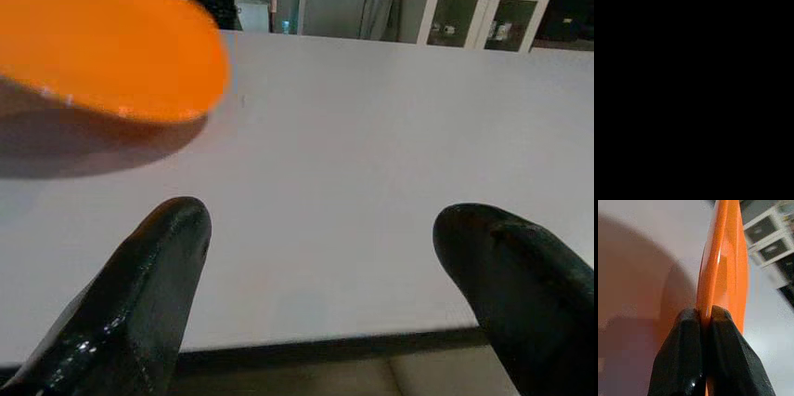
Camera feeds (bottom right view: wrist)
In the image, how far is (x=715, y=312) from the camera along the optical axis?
8.5 centimetres

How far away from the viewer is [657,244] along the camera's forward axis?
0.757 feet

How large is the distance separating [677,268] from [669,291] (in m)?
0.04

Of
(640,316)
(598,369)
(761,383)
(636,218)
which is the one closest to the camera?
(761,383)

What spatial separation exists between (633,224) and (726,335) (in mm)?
184

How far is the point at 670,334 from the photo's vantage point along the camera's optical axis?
0.07 m

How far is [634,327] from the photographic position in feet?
0.50

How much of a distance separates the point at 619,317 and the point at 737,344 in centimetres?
10.6

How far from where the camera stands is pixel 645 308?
0.17 m

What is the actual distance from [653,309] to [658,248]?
0.274ft

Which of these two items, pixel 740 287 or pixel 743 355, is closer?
pixel 743 355

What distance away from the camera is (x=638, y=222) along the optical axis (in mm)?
218

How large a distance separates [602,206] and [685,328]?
171 millimetres

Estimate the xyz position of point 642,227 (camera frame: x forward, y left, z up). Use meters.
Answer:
(0.222, 0.061, 0.082)

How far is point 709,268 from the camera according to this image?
0.272 ft

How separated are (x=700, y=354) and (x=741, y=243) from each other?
0.603ft

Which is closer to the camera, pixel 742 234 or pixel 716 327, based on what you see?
pixel 716 327

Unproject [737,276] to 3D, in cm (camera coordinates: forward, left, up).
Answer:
(22.2, -4.6, 2.3)

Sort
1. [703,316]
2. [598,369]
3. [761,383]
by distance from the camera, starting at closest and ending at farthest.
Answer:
1. [761,383]
2. [703,316]
3. [598,369]

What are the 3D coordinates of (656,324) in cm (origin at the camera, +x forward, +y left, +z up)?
(17.4, 3.6, -2.4)

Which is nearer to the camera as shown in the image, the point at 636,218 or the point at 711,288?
the point at 711,288

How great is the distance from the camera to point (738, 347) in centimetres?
6.7

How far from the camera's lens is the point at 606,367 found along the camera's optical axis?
0.393 ft
